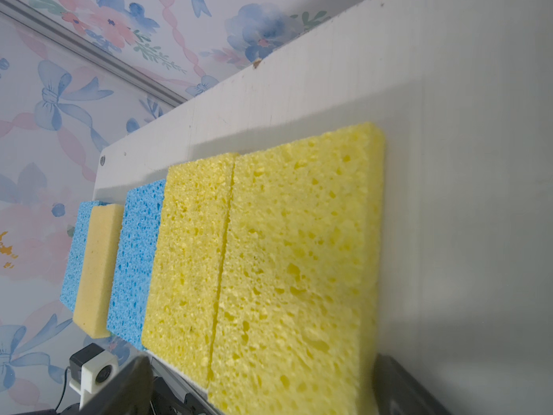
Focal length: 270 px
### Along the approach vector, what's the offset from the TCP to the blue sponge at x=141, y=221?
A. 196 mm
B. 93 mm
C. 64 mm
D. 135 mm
D

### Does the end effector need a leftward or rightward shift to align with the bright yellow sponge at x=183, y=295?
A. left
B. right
A

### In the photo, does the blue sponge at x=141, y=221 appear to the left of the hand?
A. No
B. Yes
B

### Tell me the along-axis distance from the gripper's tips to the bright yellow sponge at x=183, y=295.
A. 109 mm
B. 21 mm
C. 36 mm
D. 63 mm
D

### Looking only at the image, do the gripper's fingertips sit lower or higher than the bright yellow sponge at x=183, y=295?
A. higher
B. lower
B

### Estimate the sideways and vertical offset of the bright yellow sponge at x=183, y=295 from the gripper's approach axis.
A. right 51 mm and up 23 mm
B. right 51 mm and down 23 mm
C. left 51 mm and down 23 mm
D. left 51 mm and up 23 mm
C

